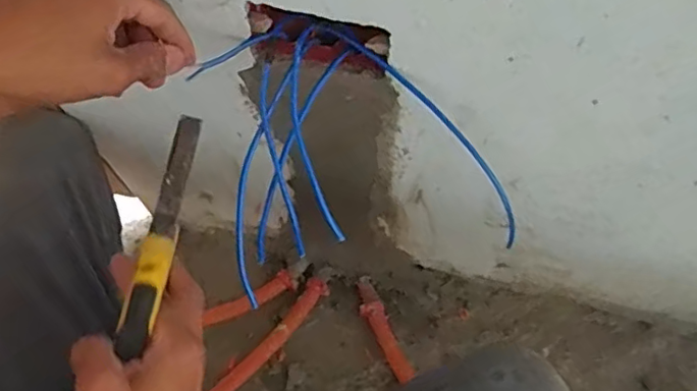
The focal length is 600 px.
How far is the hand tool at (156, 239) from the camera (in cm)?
34.3
